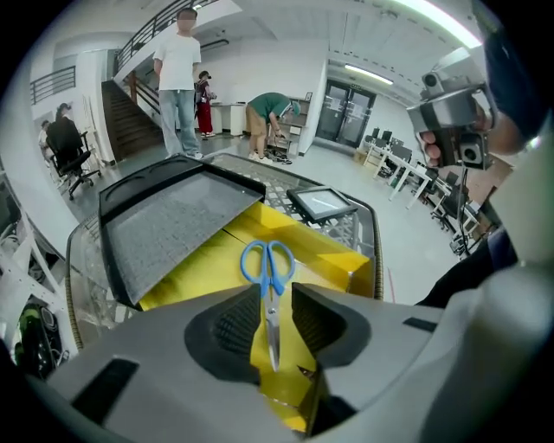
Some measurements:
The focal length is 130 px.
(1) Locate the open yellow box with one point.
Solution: (329, 252)
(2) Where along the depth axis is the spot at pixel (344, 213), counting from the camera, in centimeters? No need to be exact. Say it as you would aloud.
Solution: twenty-nine centimetres
